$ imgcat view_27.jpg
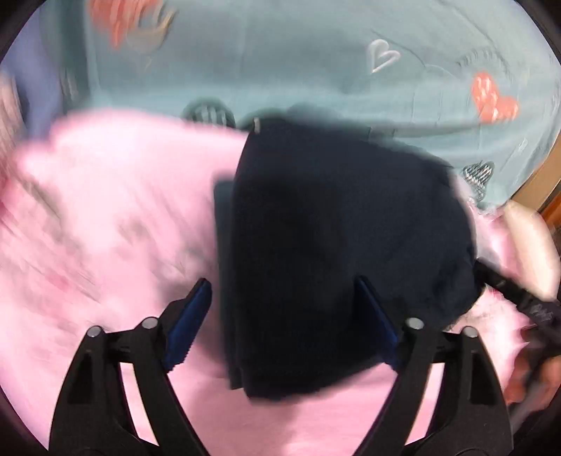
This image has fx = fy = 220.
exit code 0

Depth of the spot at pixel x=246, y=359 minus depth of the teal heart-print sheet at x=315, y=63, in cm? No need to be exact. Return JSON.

{"result_cm": -11}

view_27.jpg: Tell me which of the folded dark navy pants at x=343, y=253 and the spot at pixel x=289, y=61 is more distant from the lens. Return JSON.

{"result": "spot at pixel x=289, y=61"}

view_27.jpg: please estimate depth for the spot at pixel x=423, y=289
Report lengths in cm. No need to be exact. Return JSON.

{"result_cm": 12}

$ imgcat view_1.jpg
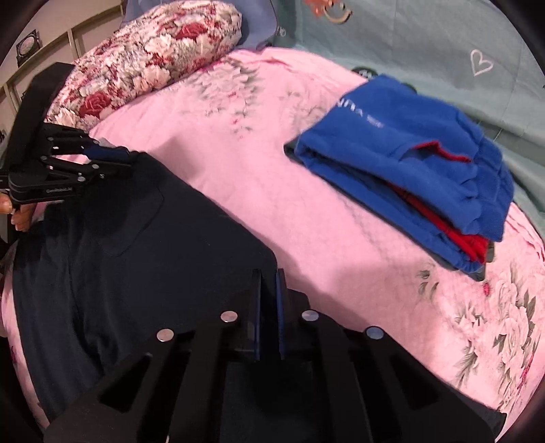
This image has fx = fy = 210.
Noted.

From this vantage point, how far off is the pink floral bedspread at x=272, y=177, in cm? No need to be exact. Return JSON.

{"result_cm": 20}

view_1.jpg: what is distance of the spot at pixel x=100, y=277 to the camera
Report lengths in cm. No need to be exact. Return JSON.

{"result_cm": 14}

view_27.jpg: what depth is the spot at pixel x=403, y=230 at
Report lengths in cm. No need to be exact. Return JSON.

{"result_cm": 13}

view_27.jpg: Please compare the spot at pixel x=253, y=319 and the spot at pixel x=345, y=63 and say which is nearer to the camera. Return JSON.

{"result": "spot at pixel x=253, y=319"}

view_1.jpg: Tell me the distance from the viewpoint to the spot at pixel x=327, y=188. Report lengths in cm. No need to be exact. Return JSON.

{"result_cm": 19}

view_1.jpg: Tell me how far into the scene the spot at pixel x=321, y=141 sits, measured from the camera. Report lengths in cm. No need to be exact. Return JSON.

{"result_cm": 16}

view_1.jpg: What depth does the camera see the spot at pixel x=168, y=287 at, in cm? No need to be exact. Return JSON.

{"result_cm": 14}

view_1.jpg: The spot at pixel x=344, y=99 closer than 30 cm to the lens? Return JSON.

{"result": true}

